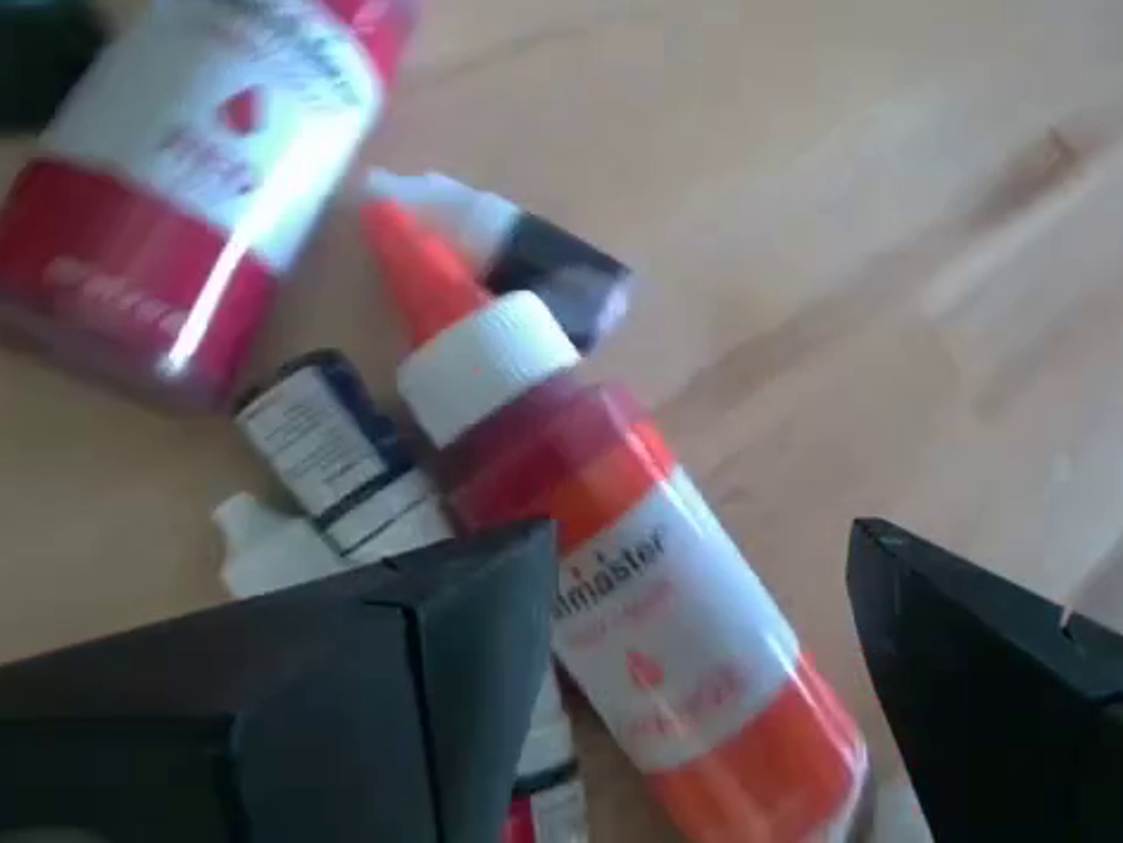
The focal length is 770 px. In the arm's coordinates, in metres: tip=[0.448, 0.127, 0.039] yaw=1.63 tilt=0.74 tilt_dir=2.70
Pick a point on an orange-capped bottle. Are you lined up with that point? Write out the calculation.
Orange-capped bottle: at (626, 558)
Spot straight below the gripper: (686, 552)
Error right in the image ≈ -0.010 m
Error up in the image ≈ 0.000 m
Image right, in the arm's axes = (cos(yaw), sin(yaw)) = (cos(1.63), sin(1.63)) = (-0.059, 0.998)
Image up, in the arm's axes = (-sin(yaw), cos(yaw)) = (-0.998, -0.059)
Move = error right * image right + error up * image up = -0.010 * (-0.059, 0.998) + 0.000 * (-0.998, -0.059) = (0.001, -0.010) m
New position = tip + move = (0.448, 0.127) + (0.001, -0.010) = (0.449, 0.117) m
Distance to move = sqrt(0.001^2 + (-0.010)^2) = 0.010 m
Lined up (within 0.02 m)? 0.010 < 0.02, so yes
